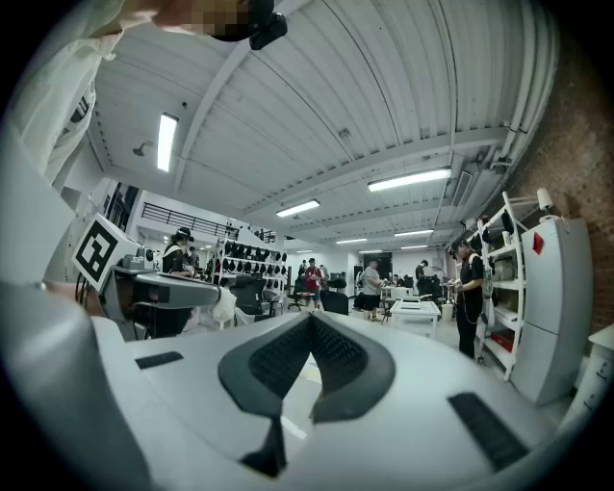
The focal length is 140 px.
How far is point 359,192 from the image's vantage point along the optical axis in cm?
282.6

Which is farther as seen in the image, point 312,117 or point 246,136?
point 246,136

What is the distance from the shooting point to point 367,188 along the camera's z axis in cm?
265.2

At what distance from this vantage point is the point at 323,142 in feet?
5.591

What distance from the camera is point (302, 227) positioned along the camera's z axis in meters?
4.792

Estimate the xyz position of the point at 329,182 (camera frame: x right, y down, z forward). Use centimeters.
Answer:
(37.2, -104.6, 226.1)

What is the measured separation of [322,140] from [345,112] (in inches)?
19.42

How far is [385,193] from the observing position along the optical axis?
2.752 metres

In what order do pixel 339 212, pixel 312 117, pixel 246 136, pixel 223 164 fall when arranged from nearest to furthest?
pixel 312 117 → pixel 246 136 → pixel 223 164 → pixel 339 212

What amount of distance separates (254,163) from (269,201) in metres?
1.144

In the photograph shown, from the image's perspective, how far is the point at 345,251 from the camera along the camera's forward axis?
4.993 m

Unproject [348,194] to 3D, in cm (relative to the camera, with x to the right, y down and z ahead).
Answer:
(91.2, -110.5, 298.4)

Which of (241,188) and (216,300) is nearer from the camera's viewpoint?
(216,300)

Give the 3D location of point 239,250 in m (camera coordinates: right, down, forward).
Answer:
(-1.714, 0.138, 3.474)

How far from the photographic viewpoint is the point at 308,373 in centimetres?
60.6

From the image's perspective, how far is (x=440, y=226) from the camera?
3.635 m

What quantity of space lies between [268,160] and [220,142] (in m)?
0.773

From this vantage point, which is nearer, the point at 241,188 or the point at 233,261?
the point at 241,188

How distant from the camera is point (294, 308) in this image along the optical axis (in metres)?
4.671

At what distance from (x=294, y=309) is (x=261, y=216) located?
321.4 centimetres

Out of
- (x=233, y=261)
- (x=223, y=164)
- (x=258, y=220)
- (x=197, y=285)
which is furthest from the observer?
(x=258, y=220)

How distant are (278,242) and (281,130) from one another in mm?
3603

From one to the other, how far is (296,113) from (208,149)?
59.57 inches
